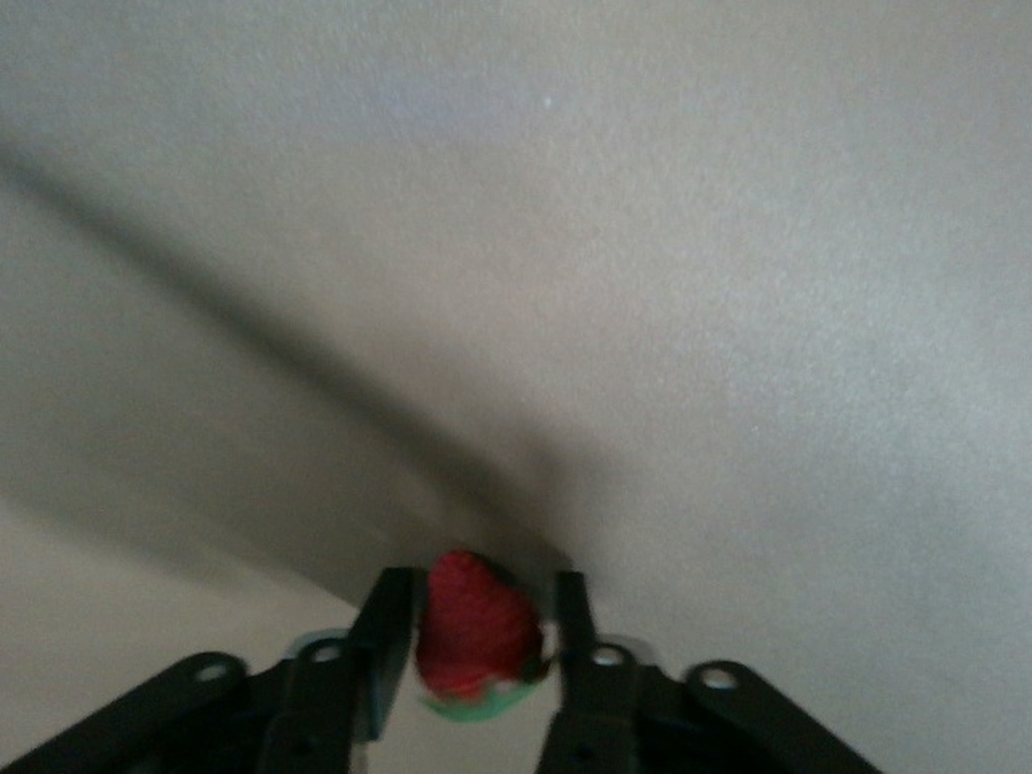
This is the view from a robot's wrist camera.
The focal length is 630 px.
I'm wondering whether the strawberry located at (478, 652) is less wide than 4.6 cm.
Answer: yes
